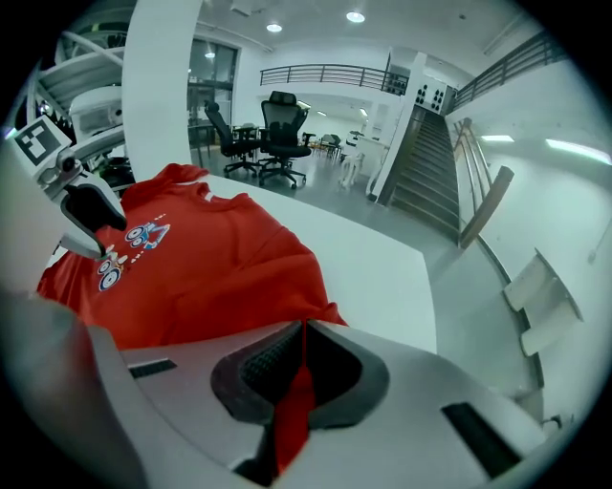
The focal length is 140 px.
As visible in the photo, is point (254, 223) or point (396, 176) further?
point (396, 176)

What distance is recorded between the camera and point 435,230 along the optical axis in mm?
1655

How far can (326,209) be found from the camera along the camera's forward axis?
4.726 ft

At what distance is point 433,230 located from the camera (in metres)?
1.628

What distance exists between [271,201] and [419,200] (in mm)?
2404

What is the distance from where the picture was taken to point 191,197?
0.829ft

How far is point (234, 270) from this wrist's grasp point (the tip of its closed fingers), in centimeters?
9.0

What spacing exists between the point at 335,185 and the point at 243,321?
2.280 metres

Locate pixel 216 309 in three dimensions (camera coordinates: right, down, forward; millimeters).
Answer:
(-85, 58, 119)

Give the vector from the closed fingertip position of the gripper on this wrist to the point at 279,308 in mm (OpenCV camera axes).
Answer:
(-19, 7, 30)

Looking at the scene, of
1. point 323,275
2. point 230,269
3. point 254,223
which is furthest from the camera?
point 254,223

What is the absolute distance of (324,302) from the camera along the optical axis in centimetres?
15.0

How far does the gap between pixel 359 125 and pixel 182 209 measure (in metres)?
6.567

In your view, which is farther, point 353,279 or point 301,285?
point 353,279

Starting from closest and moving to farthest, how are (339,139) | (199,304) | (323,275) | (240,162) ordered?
(199,304) < (323,275) < (240,162) < (339,139)

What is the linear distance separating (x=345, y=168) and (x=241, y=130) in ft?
5.468

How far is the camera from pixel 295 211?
28.4 cm

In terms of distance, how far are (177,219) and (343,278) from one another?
0.296m

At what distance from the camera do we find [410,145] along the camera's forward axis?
1245 mm

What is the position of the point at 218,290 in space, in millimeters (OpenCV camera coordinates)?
(-87, 42, 129)

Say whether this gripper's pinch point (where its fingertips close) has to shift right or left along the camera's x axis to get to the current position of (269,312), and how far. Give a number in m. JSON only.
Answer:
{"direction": "left", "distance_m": 0.029}

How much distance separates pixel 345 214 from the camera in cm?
143.2

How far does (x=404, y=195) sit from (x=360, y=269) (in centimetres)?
233.2

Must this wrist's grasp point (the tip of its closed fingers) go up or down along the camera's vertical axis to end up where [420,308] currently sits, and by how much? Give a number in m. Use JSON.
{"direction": "down", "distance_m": 0.029}

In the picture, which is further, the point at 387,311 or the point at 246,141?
the point at 246,141

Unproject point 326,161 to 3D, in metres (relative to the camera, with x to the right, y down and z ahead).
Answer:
(0.562, -2.387, 3.555)

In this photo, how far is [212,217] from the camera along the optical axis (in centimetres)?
22.1
